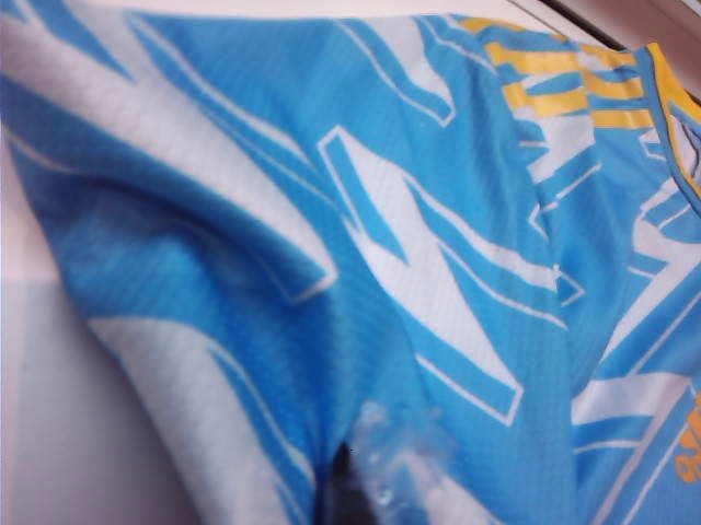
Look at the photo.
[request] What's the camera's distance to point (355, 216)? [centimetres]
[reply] About 14.3 centimetres
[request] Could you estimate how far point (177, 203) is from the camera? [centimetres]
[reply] About 10.2 centimetres
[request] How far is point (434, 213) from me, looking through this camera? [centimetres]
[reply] About 16.0 centimetres
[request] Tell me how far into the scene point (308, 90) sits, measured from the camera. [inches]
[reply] About 5.8 inches
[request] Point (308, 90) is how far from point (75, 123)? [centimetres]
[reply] About 6.8 centimetres
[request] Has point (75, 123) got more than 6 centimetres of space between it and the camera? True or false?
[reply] True
